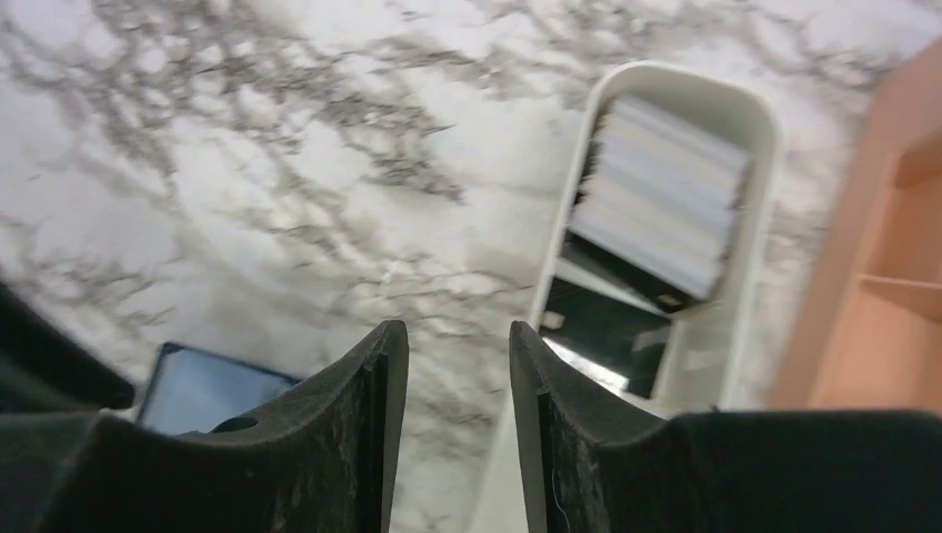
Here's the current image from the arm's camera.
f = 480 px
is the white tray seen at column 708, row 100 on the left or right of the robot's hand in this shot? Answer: Right.
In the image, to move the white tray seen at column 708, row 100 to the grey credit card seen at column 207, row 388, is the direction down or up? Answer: Down.
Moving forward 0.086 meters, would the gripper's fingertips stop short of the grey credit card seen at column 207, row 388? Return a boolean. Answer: False
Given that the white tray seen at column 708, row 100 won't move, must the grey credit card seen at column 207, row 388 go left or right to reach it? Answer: Right.
